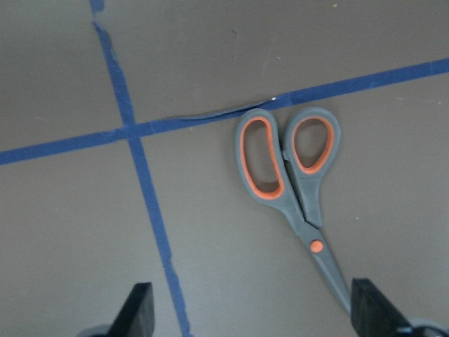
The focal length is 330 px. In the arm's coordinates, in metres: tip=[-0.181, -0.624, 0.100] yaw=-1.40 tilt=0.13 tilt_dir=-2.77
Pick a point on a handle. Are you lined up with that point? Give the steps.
Handle: pixel (307, 177)
Spot straight below the gripper: (238, 211)
Offset right in the image ~ 0.053 m
Offset up in the image ~ 0.029 m
Image right, in the arm's axes = (cos(yaw), sin(yaw)) = (cos(-1.40), sin(-1.40)) = (0.170, -0.985)
Image up, in the arm's axes = (-sin(yaw), cos(yaw)) = (0.985, 0.170)
Move = offset right * image right + offset up * image up = 0.053 * (0.170, -0.985) + 0.029 * (0.985, 0.170) = (0.038, -0.047) m
Target = tip + move = (-0.181, -0.624) + (0.038, -0.047) = (-0.143, -0.671) m
Length of the move = sqrt(0.038**2 + (-0.047)**2) = 0.060 m
Lined up (within 0.02 m)? 0.060 >= 0.02, so no
